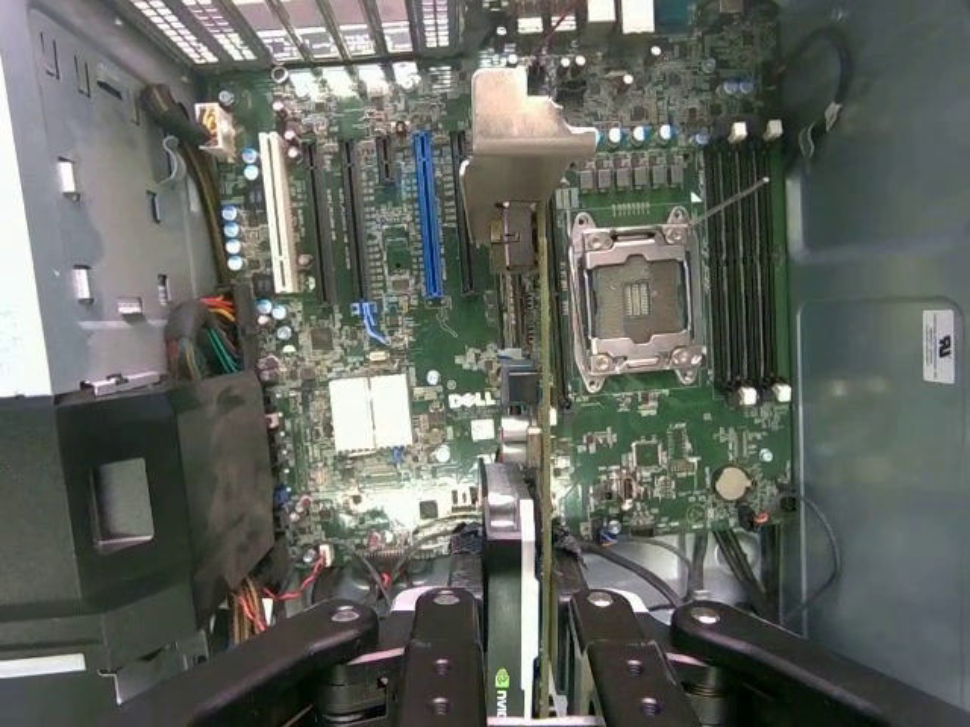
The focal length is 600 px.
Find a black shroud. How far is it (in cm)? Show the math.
Pixel: (137, 485)
Edge pixels: (131, 393), (139, 658)
Apparent span = √((139 − 131)² + (658 − 393)²) = 265 px
Physical span ≈ 9.9 cm
Depth = focal length × physical span ÷ apparent span = 600 × 9.9 ÷ 265 = 22.4 cm
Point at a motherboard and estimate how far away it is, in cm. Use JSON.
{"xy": [379, 347], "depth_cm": 34.3}
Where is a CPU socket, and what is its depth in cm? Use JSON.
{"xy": [638, 296], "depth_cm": 34.5}
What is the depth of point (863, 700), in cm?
7.7
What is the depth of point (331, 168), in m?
0.334
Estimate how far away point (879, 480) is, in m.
0.284
